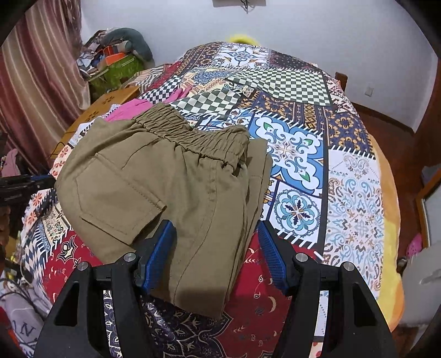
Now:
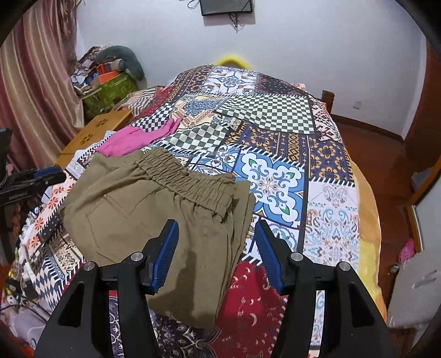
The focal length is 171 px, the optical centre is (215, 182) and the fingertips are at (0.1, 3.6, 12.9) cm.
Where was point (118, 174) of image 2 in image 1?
[112, 130]
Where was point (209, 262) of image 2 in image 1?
[219, 226]
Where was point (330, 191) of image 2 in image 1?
[351, 161]
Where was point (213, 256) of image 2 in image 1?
[224, 217]
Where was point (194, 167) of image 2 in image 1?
[203, 129]
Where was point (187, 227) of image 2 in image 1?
[190, 183]
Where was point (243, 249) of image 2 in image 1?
[260, 215]
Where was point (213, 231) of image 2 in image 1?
[223, 184]
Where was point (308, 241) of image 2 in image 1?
[331, 212]
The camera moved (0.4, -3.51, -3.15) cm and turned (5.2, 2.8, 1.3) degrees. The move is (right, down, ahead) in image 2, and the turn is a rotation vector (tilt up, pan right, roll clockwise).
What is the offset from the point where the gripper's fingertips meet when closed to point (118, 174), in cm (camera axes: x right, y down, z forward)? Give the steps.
Match in image 1: (112, 130)
Lens distortion: too large to triangulate
Estimated depth ≈ 21.0 cm
Right of the camera ≈ -13.6 cm
Down from the camera ≈ -1.1 cm
Offset = (right, down, depth) − fingertips = (-13.6, -1.1, 21.0) − (0.1, 3.6, 12.9) = (-13.7, -4.7, 8.1) cm
Would closing now pinch that exact spot? no
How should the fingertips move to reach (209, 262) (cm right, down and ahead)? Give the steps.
Match in image 1: (219, 226)
Lens distortion: too large to triangulate
Estimated depth ≈ 14.9 cm
Right of the camera ≈ -0.6 cm
Down from the camera ≈ 7.6 cm
Offset = (right, down, depth) − fingertips = (-0.6, 7.6, 14.9) − (0.1, 3.6, 12.9) = (-0.7, 4.0, 2.0) cm
Would closing now pinch that exact spot? no
